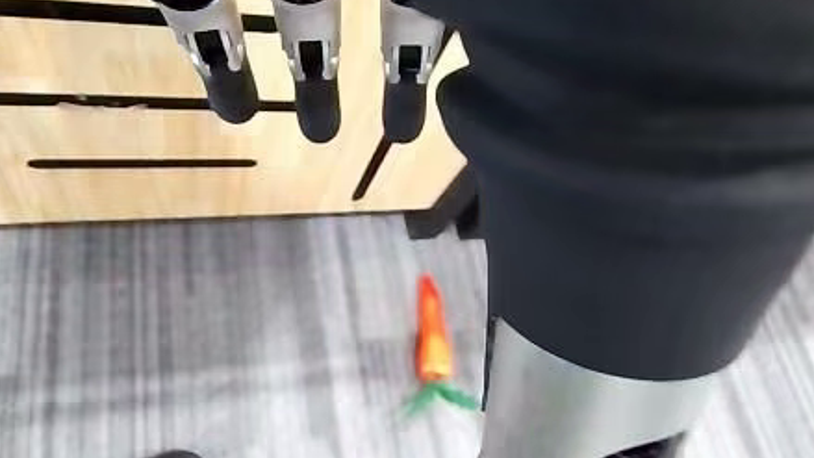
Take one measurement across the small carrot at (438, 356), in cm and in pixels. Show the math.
Real size ≈ 15.5 cm
Opposite edges: (434, 282), (441, 398)
Size in the image = √((441 - 434)² + (398 - 282)²) = 116 px
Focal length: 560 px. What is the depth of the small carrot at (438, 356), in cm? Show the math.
Distance from the camera = focal length × real size / size in the image = 560 × 15.5 / 116 = 74.8 cm
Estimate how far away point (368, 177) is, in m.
0.615
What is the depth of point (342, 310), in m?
0.715
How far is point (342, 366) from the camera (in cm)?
68.6
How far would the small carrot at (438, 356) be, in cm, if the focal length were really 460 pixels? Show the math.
Distance from the camera = focal length × real size / size in the image = 460 × 15.5 / 116 = 61.5 cm
